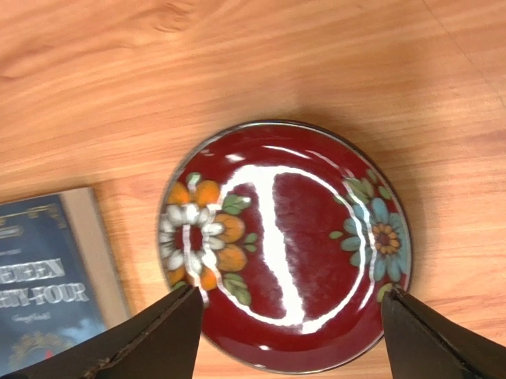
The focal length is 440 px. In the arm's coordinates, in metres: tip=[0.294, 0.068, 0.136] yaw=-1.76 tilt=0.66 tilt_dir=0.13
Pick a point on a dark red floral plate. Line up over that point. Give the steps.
Dark red floral plate: at (285, 227)
Going straight down, the gripper lands at: (338, 225)
Gap right in the picture ≈ -0.032 m
Gap up in the picture ≈ -0.003 m
Picture right, in the arm's axes = (cos(yaw), sin(yaw)) = (cos(-1.76), sin(-1.76)) = (-0.188, -0.982)
Picture up, in the arm's axes = (-sin(yaw), cos(yaw)) = (0.982, -0.188)
Move = gap right × picture right + gap up × picture up = -0.032 × (-0.188, -0.982) + (-0.003) × (0.982, -0.188) = (0.003, 0.032) m
New position = tip + move = (0.294, 0.068) + (0.003, 0.032) = (0.297, 0.100) m
Length of the move = √(0.003² + 0.032²) = 0.032 m
Lined up before the move (within 0.02 m)? 0.032 ≥ 0.02, so no
